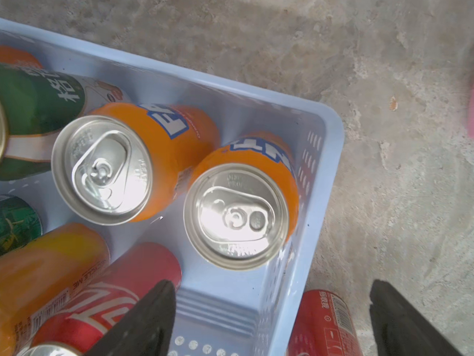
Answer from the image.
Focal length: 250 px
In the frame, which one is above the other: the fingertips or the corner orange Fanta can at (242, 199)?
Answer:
In the frame, the corner orange Fanta can at (242, 199) is above the fingertips.
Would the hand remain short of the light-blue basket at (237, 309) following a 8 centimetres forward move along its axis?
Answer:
yes
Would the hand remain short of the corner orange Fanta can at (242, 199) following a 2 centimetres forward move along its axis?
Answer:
yes
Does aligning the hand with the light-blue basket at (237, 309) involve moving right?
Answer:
no
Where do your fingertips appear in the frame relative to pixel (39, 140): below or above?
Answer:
In the frame, the fingertips are below pixel (39, 140).
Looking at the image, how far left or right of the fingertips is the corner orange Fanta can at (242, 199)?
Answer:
Best guess: 16 millimetres to the left.
